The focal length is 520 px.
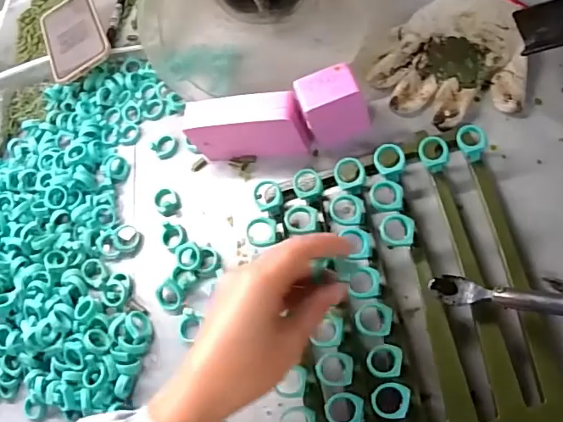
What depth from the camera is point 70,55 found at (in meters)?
0.591

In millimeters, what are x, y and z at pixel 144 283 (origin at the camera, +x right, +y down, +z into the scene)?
(-137, 72, 508)

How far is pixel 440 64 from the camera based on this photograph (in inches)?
19.61

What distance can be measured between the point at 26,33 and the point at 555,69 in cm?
72.9

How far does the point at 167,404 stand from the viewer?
0.298 meters

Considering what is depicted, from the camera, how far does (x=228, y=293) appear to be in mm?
320

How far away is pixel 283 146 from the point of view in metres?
0.503

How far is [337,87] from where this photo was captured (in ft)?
1.472

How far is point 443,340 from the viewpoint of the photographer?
0.383m

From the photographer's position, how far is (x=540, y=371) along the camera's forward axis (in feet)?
1.162

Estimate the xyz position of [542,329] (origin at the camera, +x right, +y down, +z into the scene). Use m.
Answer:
(0.205, 0.090, 0.364)

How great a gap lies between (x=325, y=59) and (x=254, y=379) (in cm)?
32.7

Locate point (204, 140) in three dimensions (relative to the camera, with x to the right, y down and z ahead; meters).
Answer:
(-0.075, -0.070, 0.510)

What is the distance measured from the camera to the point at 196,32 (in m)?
0.591
